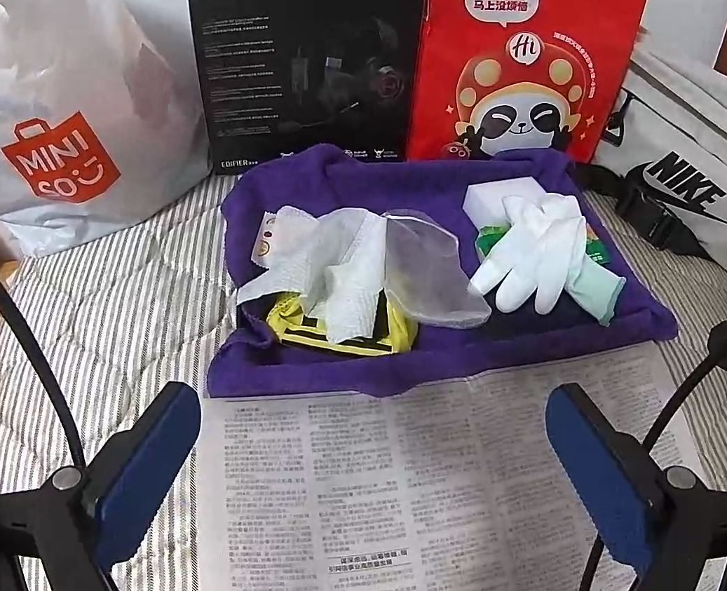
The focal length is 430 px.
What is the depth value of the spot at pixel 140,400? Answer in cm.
28.8
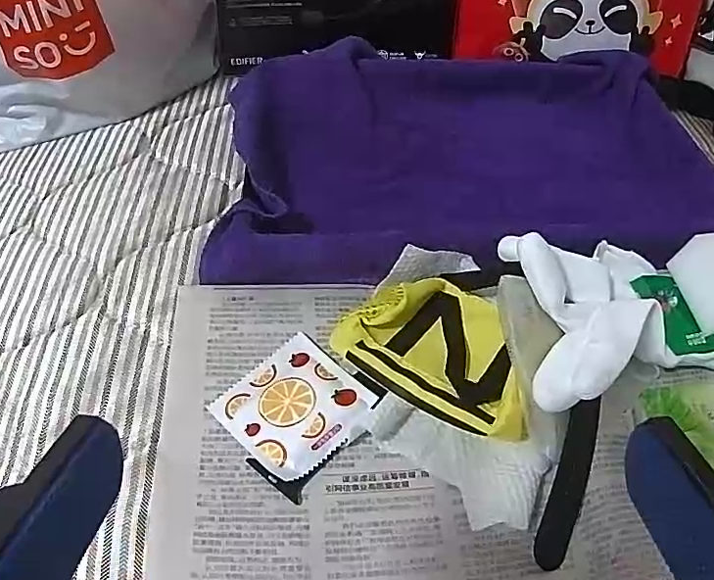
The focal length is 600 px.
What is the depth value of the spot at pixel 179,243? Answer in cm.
37.7
